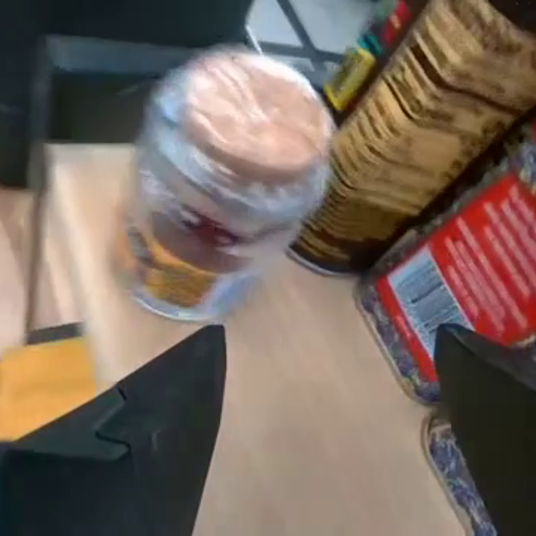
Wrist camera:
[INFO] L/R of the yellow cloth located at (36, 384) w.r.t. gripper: left
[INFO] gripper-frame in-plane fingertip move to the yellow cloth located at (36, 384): left: 5.1 in / down: 3.1 in
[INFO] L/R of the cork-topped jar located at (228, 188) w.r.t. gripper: left
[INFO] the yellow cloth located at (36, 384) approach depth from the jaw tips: 4.0 in
